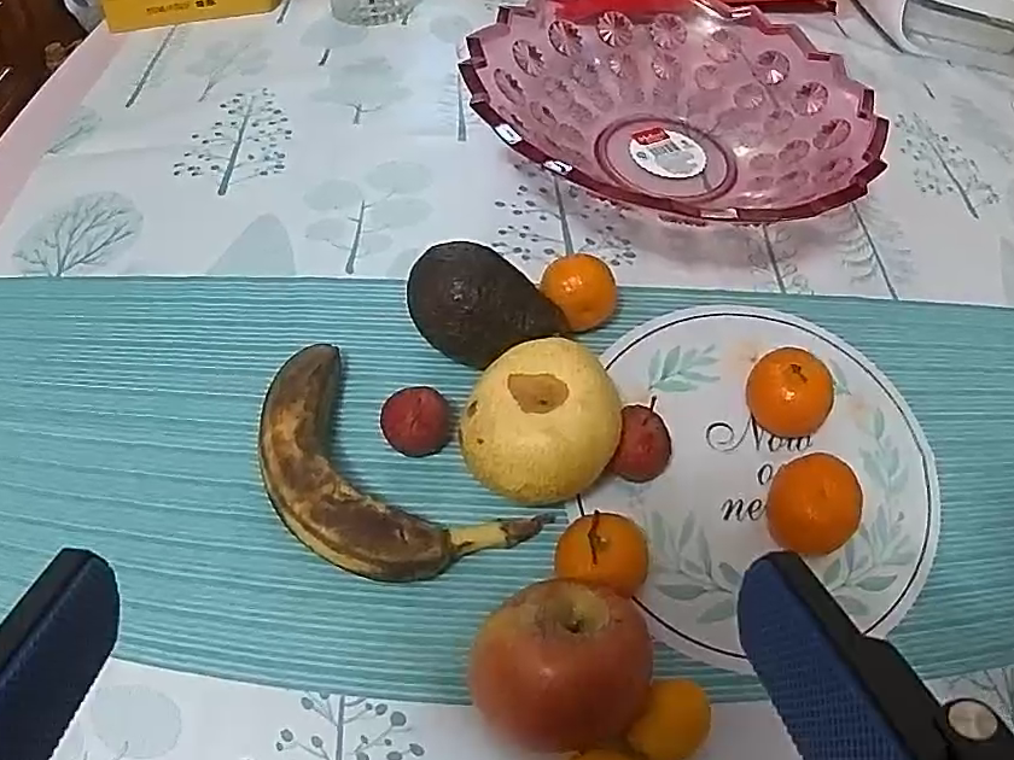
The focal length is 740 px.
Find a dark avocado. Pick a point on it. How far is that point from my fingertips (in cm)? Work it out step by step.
Where the fingertips would meet: pixel (417, 540), depth ≈ 13.1 cm
Dark avocado: pixel (479, 303), depth ≈ 34.7 cm
Ahead = object depth - fingertip depth = 34.7 - 13.1 = 21.6 cm
Right of the fingertips ≈ 2.9 cm
Down from the fingertips ≈ -5.5 cm
Total distance = √(ahead² + right² + down²) = √(21.6² + 2.9² + (-5.5)²) = 22.5 cm
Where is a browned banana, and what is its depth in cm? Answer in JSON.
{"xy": [334, 478], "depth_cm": 31.8}
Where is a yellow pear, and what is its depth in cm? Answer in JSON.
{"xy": [542, 420], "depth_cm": 29.4}
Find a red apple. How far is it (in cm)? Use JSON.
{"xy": [560, 665], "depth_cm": 23.3}
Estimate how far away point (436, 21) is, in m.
0.617
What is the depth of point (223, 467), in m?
0.354
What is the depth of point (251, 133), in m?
0.524
